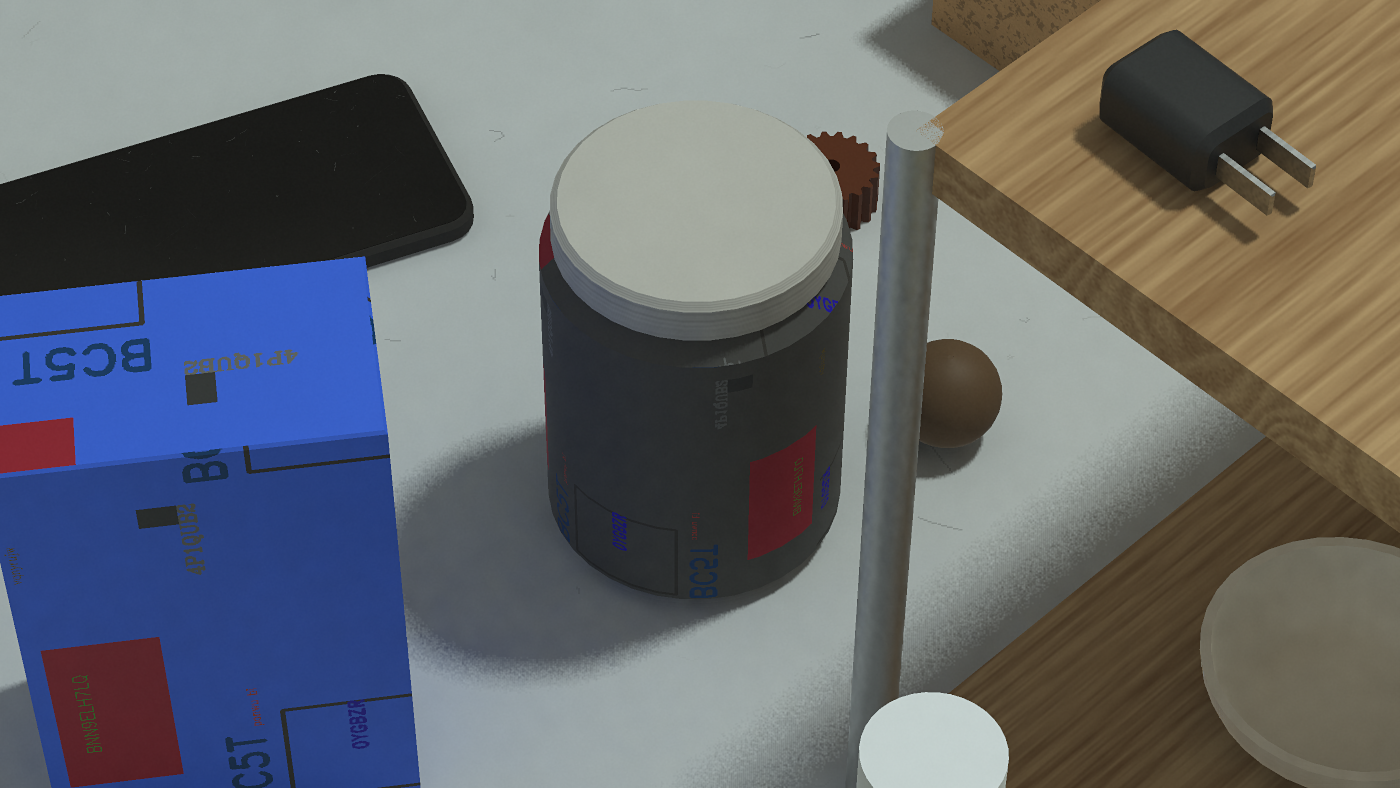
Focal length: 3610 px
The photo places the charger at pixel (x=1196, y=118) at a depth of 781 millimetres.
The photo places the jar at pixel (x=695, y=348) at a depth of 956 millimetres.
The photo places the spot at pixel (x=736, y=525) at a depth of 1009 millimetres.
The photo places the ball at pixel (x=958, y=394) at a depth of 1054 millimetres.
